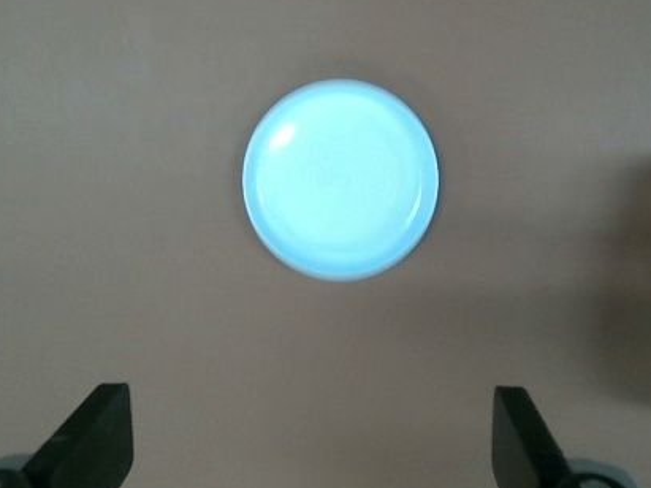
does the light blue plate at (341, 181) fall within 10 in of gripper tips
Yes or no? No
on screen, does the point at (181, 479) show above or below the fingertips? Below
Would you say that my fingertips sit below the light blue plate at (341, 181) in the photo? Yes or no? Yes
